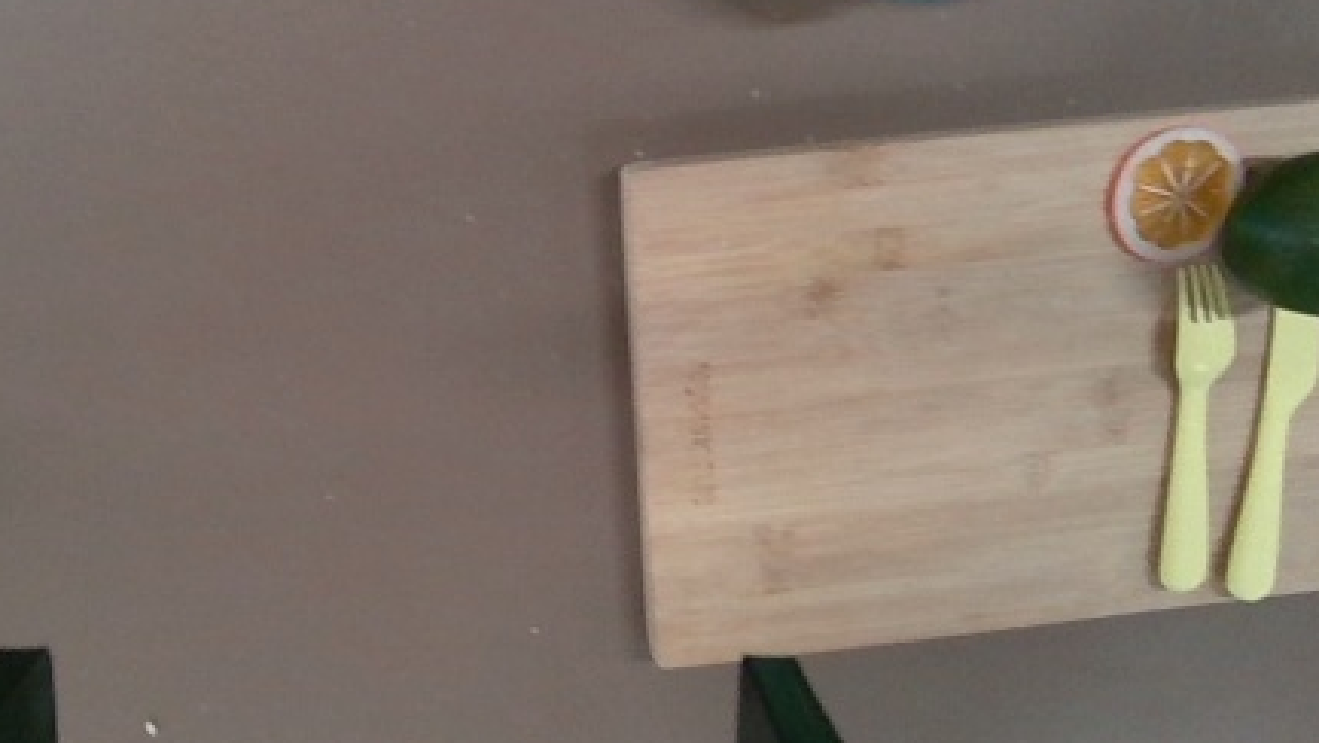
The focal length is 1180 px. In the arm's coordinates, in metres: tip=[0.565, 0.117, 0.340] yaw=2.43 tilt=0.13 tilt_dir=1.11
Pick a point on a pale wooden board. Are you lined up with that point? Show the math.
Pale wooden board: pixel (900, 342)
Where the gripper would land: (423, 204)
Offset right in the image ≈ 0.203 m
Offset up in the image ≈ -0.063 m
Image right, in the arm's axes = (cos(yaw), sin(yaw)) = (cos(2.43), sin(2.43)) = (-0.757, 0.653)
Image up, in the arm's axes = (-sin(yaw), cos(yaw)) = (-0.653, -0.757)
Move = offset right × image right + offset up × image up = 0.203 × (-0.757, 0.653) + (-0.063) × (-0.653, -0.757) = (-0.113, 0.180) m
New position = tip + move = (0.565, 0.117) + (-0.113, 0.180) = (0.452, 0.297) m
Distance to move = √((-0.113)² + 0.180²) = 0.213 m
Lined up (within 0.02 m)? 0.213 ≥ 0.02, so no
